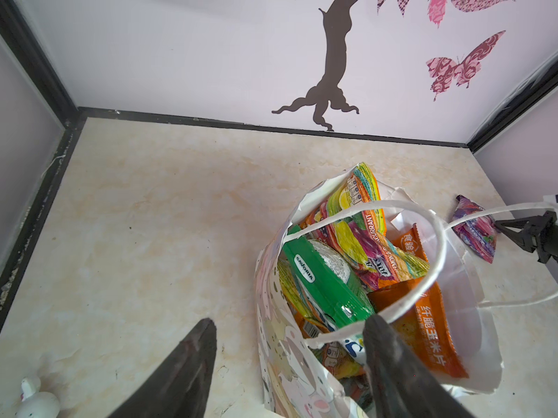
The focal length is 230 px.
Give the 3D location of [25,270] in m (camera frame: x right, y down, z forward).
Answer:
(-0.385, 0.087, 0.373)

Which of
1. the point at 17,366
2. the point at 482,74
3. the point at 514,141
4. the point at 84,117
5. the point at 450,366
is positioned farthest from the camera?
the point at 514,141

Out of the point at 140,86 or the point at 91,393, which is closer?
the point at 91,393

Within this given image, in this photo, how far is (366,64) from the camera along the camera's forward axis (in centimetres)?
54.8

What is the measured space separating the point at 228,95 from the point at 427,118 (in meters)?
0.606

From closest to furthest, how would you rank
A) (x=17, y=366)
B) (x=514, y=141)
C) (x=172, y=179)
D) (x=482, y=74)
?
(x=17, y=366), (x=172, y=179), (x=482, y=74), (x=514, y=141)

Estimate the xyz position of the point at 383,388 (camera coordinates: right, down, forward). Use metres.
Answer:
(0.036, 0.057, 0.080)

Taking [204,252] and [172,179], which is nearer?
[204,252]

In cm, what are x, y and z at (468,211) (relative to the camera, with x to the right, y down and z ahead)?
(49.7, 0.6, 59.6)

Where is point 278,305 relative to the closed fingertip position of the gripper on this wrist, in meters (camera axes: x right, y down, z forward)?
(-0.004, 0.020, 0.081)

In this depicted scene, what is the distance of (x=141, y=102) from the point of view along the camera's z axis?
0.549m

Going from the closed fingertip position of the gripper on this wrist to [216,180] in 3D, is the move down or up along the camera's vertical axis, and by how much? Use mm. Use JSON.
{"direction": "up", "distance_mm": 107}

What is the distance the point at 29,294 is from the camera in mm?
360

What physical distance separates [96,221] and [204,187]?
0.192 metres

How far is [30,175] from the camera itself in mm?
455

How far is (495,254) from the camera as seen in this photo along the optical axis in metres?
0.574

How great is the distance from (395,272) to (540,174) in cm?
77.3

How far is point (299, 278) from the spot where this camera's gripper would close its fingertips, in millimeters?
96

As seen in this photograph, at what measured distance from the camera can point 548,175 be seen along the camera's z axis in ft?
2.078

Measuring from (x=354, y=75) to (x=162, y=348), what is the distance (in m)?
0.656

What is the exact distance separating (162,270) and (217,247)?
96 mm

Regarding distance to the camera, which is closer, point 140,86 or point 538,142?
point 140,86

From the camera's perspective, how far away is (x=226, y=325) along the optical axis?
0.390 m

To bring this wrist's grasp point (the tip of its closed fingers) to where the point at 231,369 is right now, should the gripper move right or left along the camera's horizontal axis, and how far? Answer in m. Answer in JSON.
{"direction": "left", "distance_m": 0.074}

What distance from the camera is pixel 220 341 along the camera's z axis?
1.241 feet

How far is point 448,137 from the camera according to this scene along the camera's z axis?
799mm

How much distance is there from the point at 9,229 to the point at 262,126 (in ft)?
1.749
